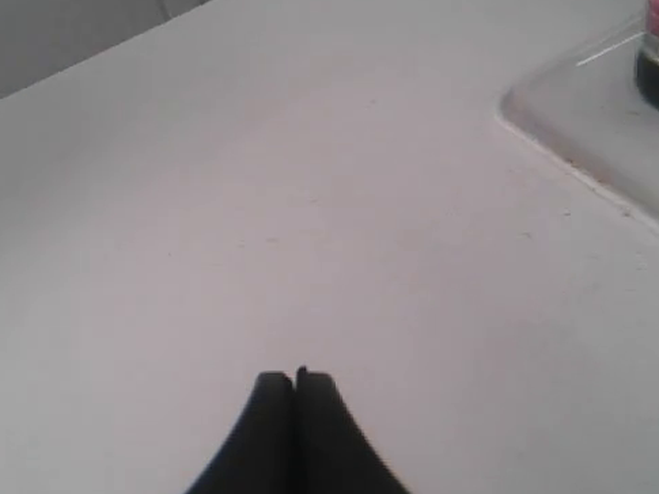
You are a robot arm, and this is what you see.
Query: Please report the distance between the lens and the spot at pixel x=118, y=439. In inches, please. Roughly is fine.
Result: Depth: 14 in.
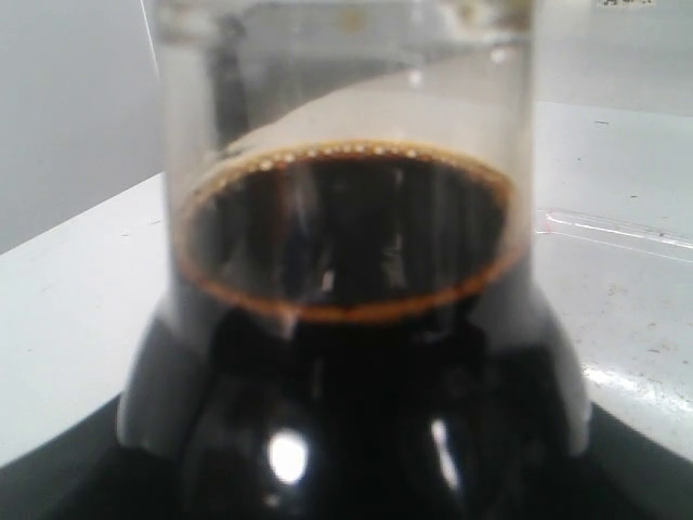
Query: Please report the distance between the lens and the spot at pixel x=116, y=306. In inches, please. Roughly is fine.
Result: Depth: 14 in.
